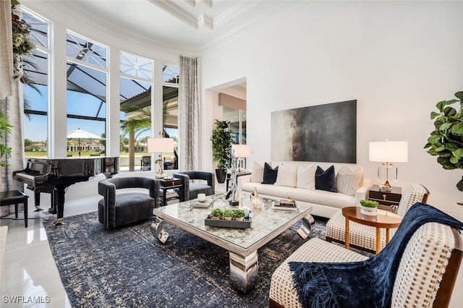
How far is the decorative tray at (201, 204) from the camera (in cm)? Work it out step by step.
Edge pixels: (190, 205), (213, 203)
Actual size: about 29.9 cm
Apparent size = sqrt((213 - 190)^2 + (205 - 203)^2) = 23 px
Focal length: about 200 px
Depth = focal length * actual size / apparent size = 200 * 29.9 / 23 = 260.0 cm
